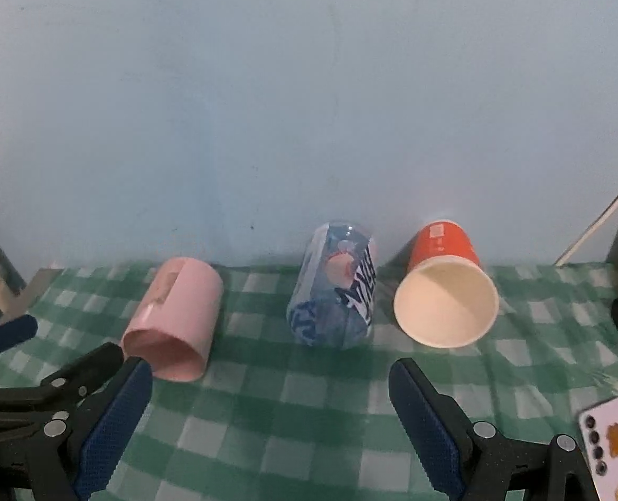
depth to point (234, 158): 11.9 inches
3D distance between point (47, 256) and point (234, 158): 15.7 inches
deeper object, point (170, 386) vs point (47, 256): point (47, 256)
